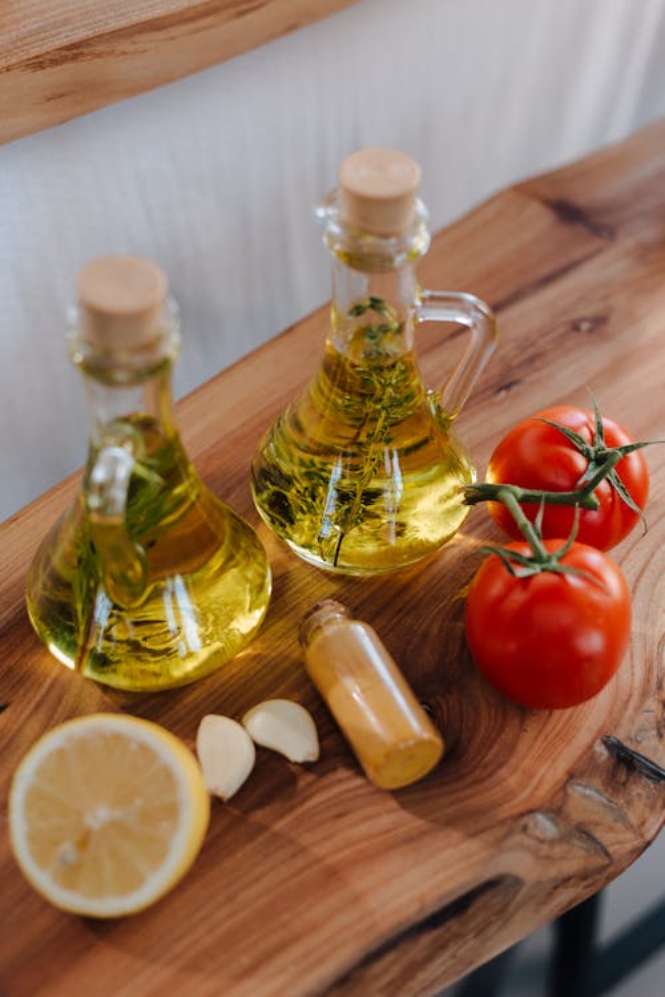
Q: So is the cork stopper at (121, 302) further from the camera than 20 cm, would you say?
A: yes
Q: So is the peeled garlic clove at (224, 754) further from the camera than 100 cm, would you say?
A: no
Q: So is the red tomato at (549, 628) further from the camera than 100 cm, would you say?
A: no
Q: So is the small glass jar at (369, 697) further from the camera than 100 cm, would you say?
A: no
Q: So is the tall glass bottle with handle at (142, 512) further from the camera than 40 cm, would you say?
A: yes
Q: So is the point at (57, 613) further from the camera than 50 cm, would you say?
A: yes
